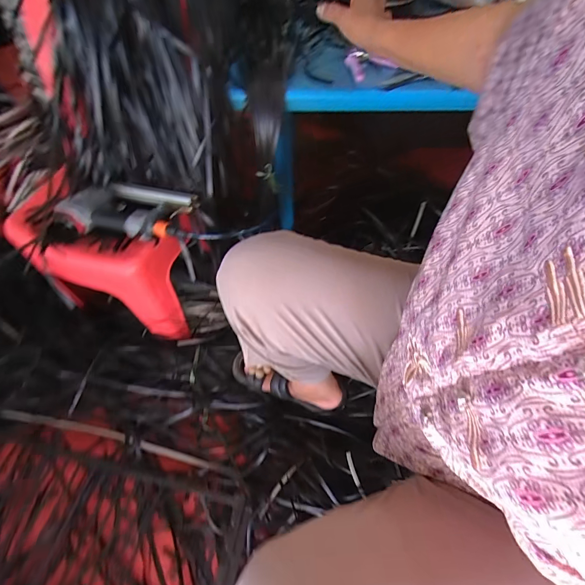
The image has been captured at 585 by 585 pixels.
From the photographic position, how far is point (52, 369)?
792mm

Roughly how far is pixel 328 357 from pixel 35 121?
0.914 m

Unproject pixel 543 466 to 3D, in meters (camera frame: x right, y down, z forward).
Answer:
(0.123, 0.085, 0.161)

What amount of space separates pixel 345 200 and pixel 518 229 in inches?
39.56

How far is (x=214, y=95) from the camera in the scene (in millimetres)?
642

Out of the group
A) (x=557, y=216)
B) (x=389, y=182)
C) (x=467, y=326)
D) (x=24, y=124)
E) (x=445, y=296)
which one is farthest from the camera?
(x=389, y=182)

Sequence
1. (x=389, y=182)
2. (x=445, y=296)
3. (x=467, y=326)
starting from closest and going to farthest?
(x=467, y=326) < (x=445, y=296) < (x=389, y=182)

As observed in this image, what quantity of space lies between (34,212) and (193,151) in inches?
14.40

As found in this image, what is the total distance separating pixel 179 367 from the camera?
784 mm

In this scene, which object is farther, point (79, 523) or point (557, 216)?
point (79, 523)

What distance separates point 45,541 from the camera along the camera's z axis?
0.638 meters

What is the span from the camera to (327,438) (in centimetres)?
70.4

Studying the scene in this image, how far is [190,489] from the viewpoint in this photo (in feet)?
2.232

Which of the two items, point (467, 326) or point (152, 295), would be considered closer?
point (467, 326)

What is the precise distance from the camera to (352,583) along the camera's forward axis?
0.812 ft

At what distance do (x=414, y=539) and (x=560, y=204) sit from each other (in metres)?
0.276

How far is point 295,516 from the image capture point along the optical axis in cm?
63.8

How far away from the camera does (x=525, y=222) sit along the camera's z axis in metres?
0.204

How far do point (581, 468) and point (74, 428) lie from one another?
2.940ft

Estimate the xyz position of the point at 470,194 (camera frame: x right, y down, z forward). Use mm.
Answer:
(144, -80, 268)

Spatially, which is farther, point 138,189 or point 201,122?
point 138,189

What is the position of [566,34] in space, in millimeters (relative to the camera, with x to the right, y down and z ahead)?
(159, -150, 192)

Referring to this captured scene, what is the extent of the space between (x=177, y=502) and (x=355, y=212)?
942 millimetres
